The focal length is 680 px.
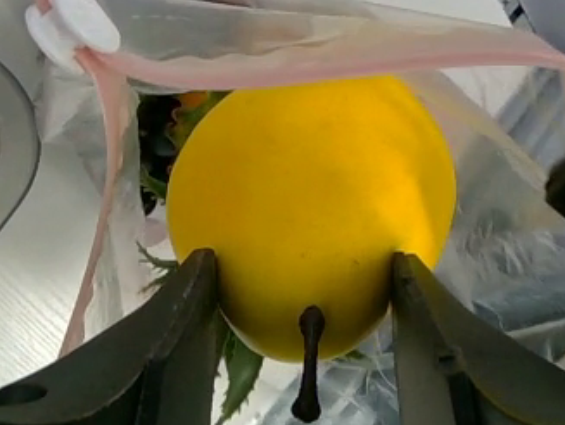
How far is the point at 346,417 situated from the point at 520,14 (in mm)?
414

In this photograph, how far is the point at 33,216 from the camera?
1.208 ft

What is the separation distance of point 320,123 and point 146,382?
3.33 inches

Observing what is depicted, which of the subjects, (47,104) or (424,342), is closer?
(424,342)

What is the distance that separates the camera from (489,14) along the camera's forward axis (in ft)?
1.851

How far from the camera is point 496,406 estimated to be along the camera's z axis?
0.220 ft

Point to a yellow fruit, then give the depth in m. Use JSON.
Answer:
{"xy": [310, 194], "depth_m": 0.146}

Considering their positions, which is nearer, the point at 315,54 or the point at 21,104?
the point at 315,54

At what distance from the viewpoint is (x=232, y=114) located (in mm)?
159

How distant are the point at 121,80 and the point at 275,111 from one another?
0.115ft

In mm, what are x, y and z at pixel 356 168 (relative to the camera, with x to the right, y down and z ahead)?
(16, -10, 148)

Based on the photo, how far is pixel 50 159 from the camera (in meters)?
0.372

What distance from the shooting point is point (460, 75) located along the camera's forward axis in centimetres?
54.6

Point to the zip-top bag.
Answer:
(526,263)

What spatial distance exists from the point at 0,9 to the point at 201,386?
12.51 inches

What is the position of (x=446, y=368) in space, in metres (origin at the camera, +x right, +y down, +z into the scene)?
(0.021, 0.020, 0.085)

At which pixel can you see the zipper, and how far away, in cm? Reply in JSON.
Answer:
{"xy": [284, 69], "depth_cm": 13.4}

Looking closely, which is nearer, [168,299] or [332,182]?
[168,299]

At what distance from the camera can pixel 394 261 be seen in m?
0.138

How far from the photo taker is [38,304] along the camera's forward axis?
37.0 cm
